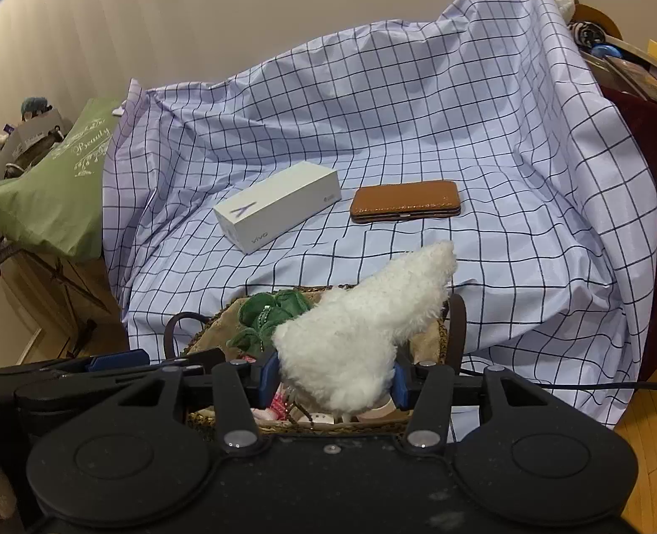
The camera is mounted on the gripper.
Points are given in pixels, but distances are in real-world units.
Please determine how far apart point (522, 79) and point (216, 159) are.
66 centimetres
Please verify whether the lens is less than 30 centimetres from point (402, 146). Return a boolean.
False
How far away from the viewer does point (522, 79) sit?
41 centimetres
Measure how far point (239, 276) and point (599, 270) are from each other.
43 centimetres
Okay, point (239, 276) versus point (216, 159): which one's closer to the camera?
Point (239, 276)
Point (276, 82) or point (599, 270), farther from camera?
Point (276, 82)
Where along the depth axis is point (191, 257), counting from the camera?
47 centimetres
